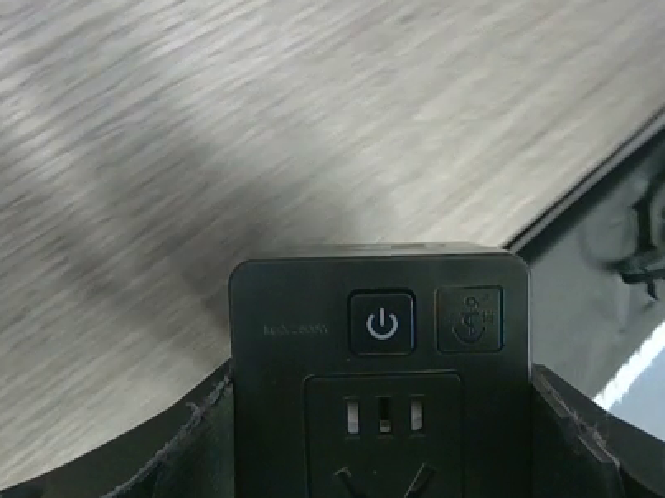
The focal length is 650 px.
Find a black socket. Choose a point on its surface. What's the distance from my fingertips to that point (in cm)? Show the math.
Where the fingertips would meet: at (391, 371), depth ≈ 14.9 cm
Black socket: at (373, 307), depth ≈ 12.3 cm
Forward = object depth - fingertip depth = 12.3 - 14.9 = -2.6 cm
Right of the fingertips ≈ -0.3 cm
Down from the fingertips ≈ -1.5 cm
Distance = √(forward² + right² + down²) = √((-2.6)² + (-0.3)² + (-1.5)²) = 3.0 cm
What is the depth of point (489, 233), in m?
0.24
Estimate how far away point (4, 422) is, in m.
0.15
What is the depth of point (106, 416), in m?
0.17
